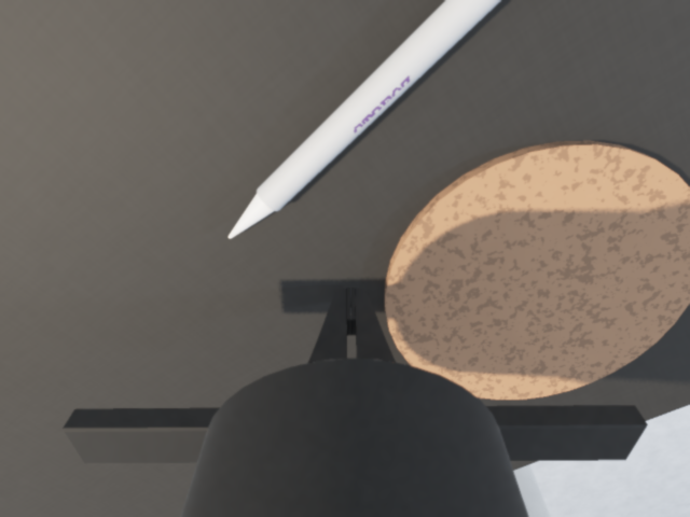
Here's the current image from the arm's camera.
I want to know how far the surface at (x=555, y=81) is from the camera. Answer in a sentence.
Seen from the camera, the surface at (x=555, y=81) lies at a depth of 10.9 cm.
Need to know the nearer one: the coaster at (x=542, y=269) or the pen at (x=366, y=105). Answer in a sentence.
Of the two, the coaster at (x=542, y=269) and the pen at (x=366, y=105), the one nearest the camera is the pen.
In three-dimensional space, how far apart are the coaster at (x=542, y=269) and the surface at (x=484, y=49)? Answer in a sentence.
Measured point to point, the coaster at (x=542, y=269) and the surface at (x=484, y=49) are 7.0 cm apart.
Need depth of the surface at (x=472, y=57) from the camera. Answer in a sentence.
Looking through the camera, the surface at (x=472, y=57) is about 10.6 cm away.
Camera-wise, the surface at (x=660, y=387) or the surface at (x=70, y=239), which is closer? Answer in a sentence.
Between the surface at (x=660, y=387) and the surface at (x=70, y=239), the one closer to the camera is the surface at (x=70, y=239).
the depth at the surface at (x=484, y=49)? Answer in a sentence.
Seen from the camera, the surface at (x=484, y=49) lies at a depth of 10.5 cm.
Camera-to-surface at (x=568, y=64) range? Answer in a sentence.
In camera coordinates, the surface at (x=568, y=64) has a depth of 10.6 cm.
